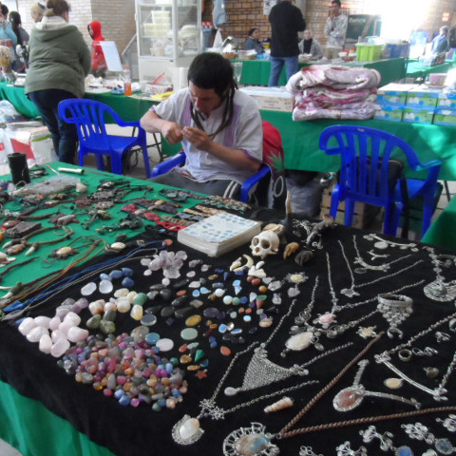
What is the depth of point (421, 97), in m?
2.776
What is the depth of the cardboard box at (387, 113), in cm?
295.5
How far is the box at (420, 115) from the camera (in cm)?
286.4
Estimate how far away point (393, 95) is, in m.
2.868
